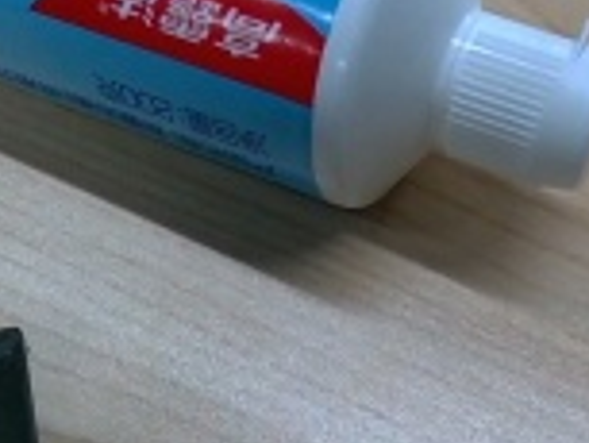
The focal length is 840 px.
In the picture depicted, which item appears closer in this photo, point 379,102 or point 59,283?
point 379,102

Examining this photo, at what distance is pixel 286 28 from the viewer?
9.1cm

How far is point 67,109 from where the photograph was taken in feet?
0.42

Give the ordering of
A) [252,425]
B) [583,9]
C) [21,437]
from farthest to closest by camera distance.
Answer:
[583,9]
[252,425]
[21,437]

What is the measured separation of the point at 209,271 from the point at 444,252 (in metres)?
0.03

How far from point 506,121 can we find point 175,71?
0.04m

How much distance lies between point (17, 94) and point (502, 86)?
0.08 m

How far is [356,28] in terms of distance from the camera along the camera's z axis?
88mm

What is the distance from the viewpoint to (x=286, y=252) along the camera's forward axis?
0.11 metres

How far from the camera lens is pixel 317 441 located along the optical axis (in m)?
0.10

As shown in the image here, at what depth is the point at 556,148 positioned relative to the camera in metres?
0.09

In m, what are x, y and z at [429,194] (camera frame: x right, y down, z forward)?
(0.019, -0.004, 0.117)

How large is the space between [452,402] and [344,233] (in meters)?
0.03

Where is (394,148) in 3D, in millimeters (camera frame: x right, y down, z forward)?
(12, -8, 97)

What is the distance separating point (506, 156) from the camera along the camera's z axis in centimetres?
9.4

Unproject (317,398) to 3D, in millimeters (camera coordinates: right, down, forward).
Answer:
(3, 22, 102)

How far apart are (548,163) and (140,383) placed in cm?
5.6

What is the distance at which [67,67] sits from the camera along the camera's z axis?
107 mm

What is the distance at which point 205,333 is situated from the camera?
10.8 centimetres

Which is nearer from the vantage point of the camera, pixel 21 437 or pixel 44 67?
pixel 21 437

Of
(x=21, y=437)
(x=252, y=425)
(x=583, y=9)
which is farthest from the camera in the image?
(x=583, y=9)

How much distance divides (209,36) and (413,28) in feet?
0.07
